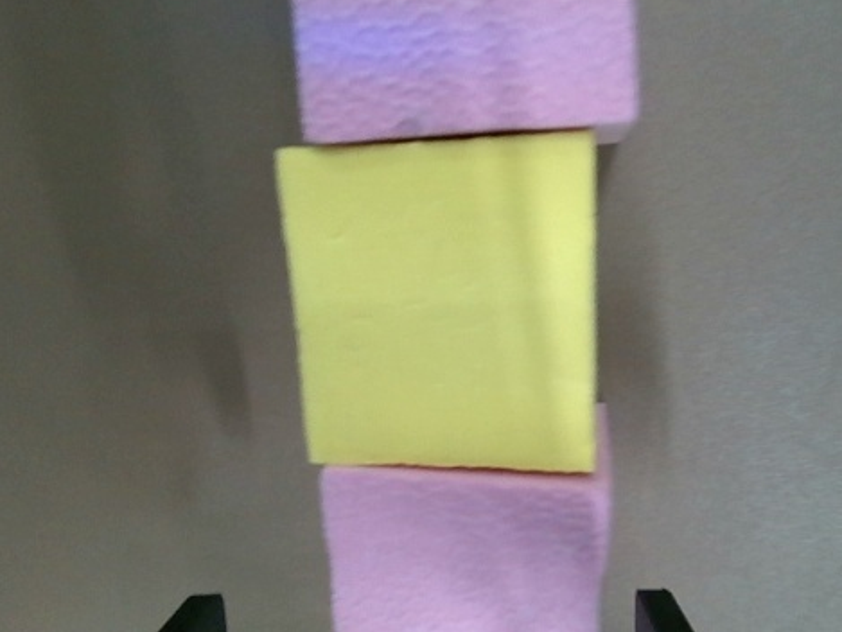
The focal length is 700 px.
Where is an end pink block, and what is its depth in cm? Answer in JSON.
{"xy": [465, 623], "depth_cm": 14.1}
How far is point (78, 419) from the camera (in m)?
0.219
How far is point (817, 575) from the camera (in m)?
0.192
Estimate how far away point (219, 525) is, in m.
0.219
